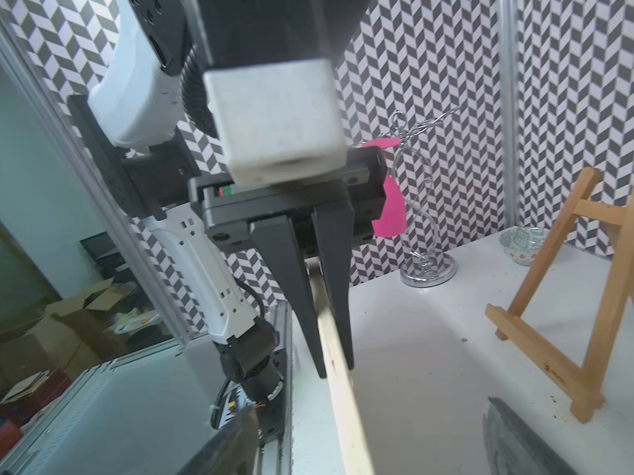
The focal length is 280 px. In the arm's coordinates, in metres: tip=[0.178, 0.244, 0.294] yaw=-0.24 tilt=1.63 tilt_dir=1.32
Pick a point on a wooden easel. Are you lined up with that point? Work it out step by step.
Wooden easel: at (625, 222)
Spot straight below the gripper: (347, 412)
Offset right in the image ≈ 0.290 m
Offset up in the image ≈ 0.219 m
Image right, in the arm's axes = (cos(yaw), sin(yaw)) = (cos(-0.24), sin(-0.24)) = (0.971, -0.238)
Image up, in the arm's axes = (-sin(yaw), cos(yaw)) = (0.238, 0.971)
Move = offset right × image right + offset up × image up = 0.290 × (0.971, -0.238) + 0.219 × (0.238, 0.971) = (0.334, 0.144) m
Target = tip + move = (0.178, 0.244) + (0.334, 0.144) = (0.512, 0.388) m
Length of the move = √(0.334² + 0.144²) = 0.364 m
Lined up (within 0.02 m)? 0.364 ≥ 0.02, so no
